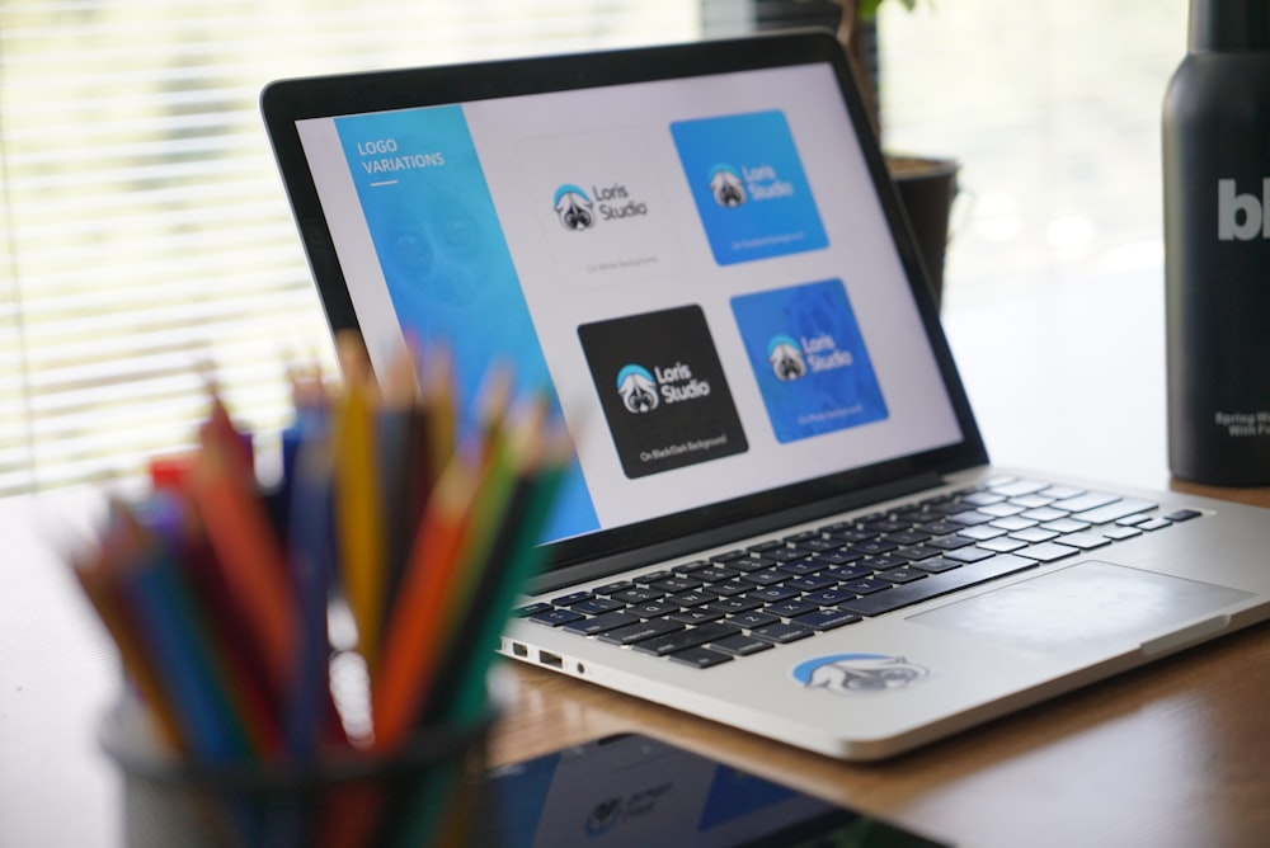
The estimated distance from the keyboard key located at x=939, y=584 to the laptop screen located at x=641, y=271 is 222 mm.
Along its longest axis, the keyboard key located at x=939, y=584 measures 90 mm.
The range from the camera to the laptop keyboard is 892 mm.
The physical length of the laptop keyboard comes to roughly 263 mm.
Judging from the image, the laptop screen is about 337 mm long.
